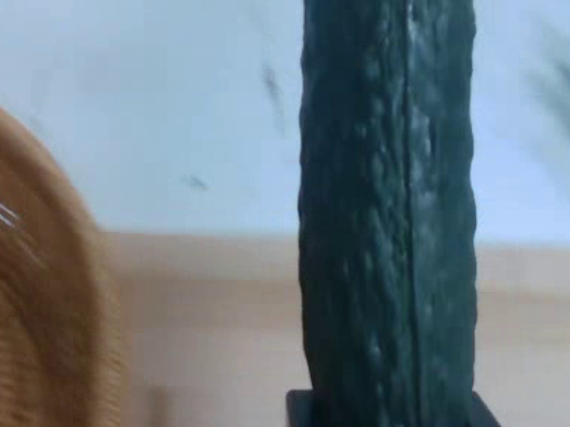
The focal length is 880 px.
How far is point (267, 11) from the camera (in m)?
0.435
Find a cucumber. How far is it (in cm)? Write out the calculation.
Pixel: (386, 126)
Endpoints: (299, 251), (472, 251)
Apparent span = 472 - 299 = 173 px
True span: about 2.9 cm
Distance = focal length * true span / apparent span = 880 * 2.9 / 173 = 14.8 cm
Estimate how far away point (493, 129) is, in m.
0.404
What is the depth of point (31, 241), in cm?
34.5
